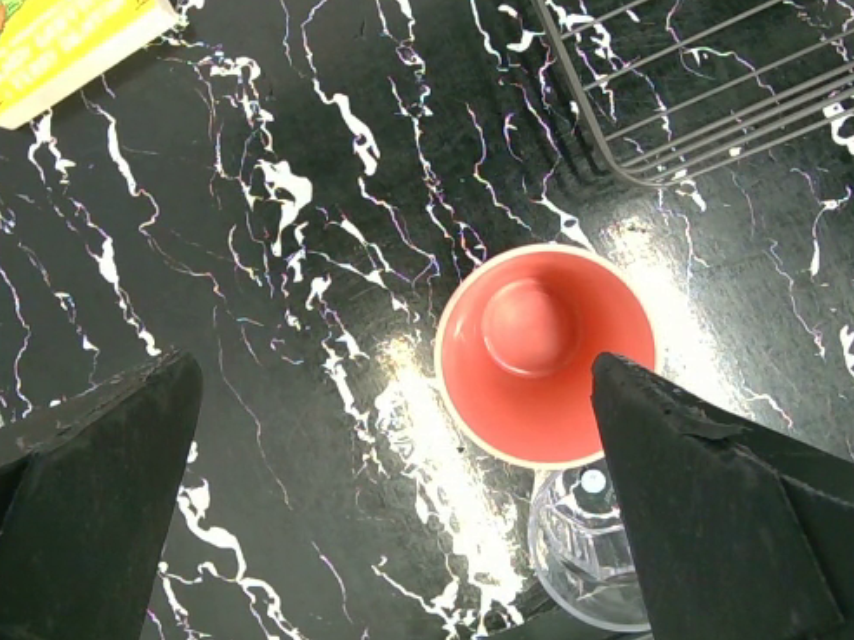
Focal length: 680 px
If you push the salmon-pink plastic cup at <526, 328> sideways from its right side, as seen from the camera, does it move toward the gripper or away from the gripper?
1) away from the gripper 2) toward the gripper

2

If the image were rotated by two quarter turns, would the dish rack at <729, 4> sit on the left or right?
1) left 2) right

1

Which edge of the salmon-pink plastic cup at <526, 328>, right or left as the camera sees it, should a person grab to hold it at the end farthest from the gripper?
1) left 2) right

2

